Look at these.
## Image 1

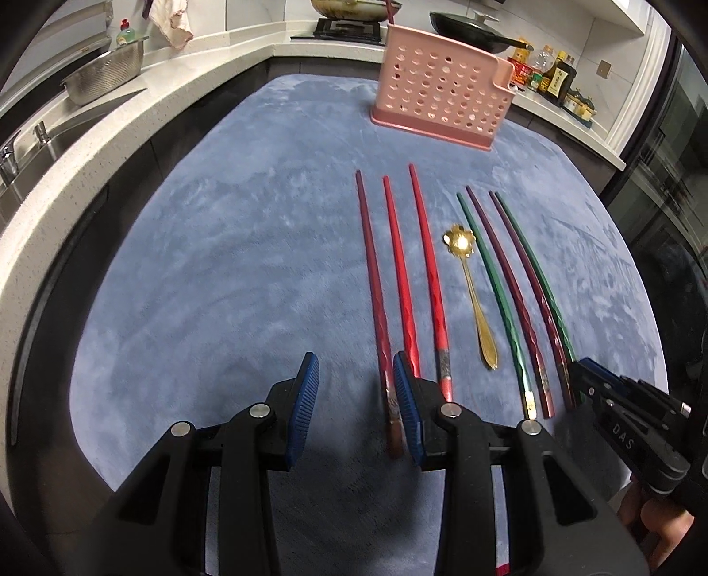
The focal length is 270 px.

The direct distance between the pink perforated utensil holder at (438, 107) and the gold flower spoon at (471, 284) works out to 24.9 cm.
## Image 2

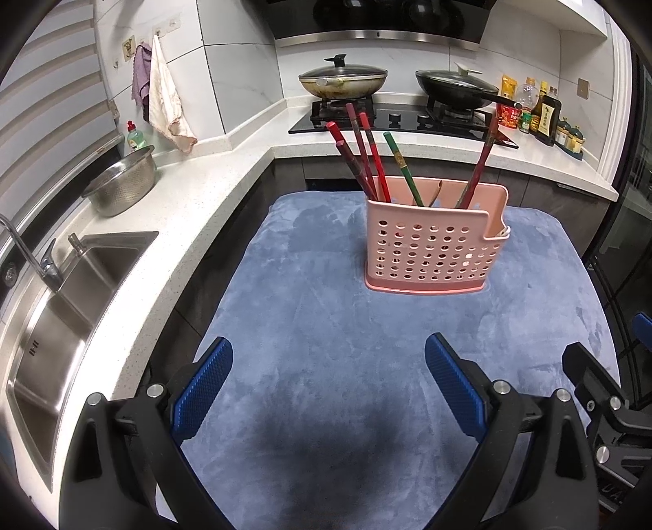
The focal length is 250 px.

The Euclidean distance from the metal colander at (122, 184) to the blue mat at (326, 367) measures 66.5 cm.
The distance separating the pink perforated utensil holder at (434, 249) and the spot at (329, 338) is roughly 17.0 cm.
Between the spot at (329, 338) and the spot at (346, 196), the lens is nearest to the spot at (329, 338).
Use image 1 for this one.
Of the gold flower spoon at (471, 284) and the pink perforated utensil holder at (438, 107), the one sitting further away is the pink perforated utensil holder.
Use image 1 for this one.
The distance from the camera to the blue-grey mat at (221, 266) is 18.1 cm.
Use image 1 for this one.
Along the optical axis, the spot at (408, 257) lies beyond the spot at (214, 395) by 6.9 cm.
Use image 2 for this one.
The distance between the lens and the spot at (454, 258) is 28.3 cm.
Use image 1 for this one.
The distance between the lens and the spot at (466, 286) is 19.9 cm.
